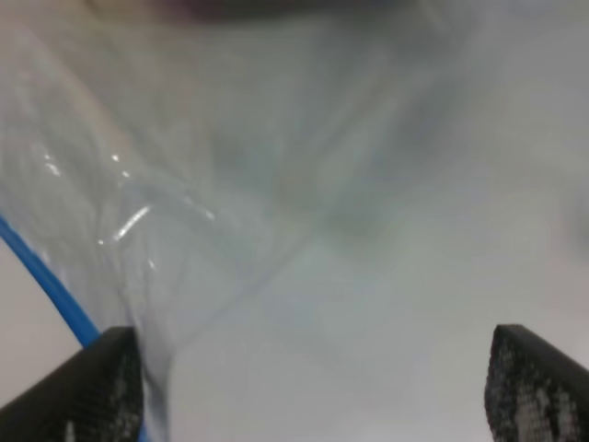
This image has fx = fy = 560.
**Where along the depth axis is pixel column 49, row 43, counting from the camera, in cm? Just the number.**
24.9

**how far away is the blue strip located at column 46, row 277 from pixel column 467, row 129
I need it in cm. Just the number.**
17.7

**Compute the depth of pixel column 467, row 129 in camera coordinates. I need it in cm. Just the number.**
18.2

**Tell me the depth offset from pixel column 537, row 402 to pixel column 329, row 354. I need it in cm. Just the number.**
9.2

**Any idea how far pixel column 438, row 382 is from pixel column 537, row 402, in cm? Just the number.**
8.2

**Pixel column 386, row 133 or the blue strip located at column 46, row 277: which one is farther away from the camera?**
blue strip located at column 46, row 277

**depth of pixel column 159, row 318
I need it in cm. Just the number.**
21.5

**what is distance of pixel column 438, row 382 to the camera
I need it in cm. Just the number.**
17.7

